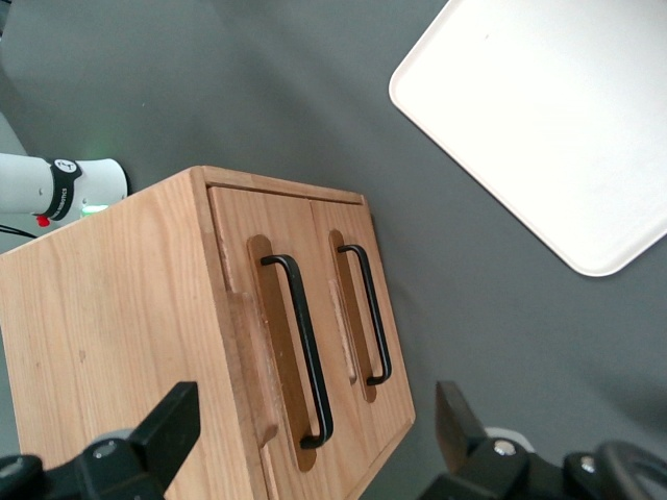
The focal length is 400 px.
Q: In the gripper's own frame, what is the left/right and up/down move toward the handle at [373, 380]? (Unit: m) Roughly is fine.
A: To line the gripper up with the handle at [373, 380] in its own frame, it should move 0.05 m to the right and 0.14 m down.
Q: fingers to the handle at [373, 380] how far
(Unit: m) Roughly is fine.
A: The Euclidean distance from the gripper fingertips to the handle at [373, 380] is 0.33 m.
